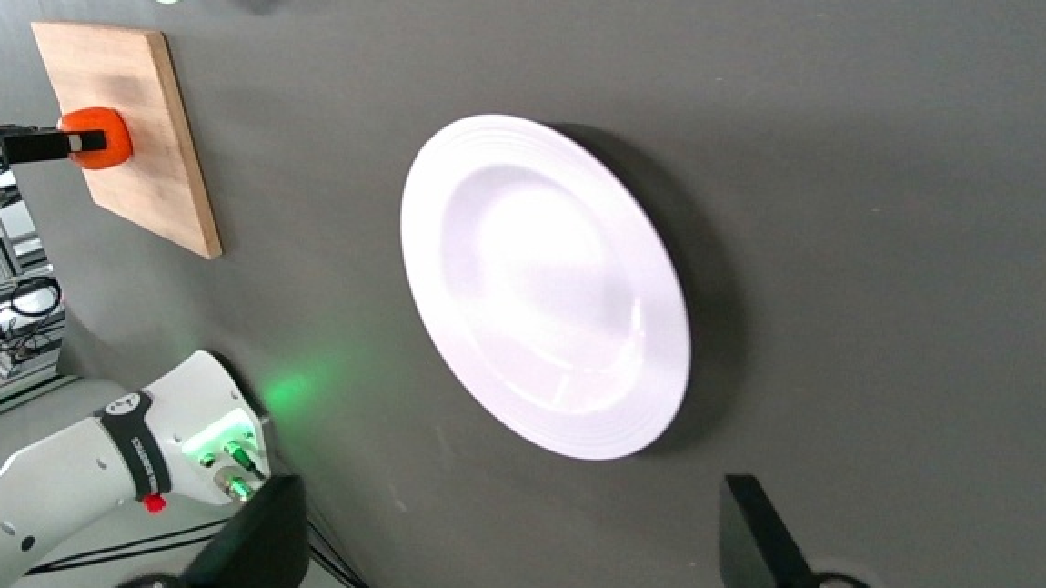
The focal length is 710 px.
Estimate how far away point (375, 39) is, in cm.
47.5
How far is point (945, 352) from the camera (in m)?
0.305
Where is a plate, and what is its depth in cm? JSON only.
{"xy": [544, 286], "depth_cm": 44.0}
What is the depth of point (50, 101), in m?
0.964
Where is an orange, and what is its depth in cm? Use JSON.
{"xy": [120, 139], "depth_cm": 78.3}
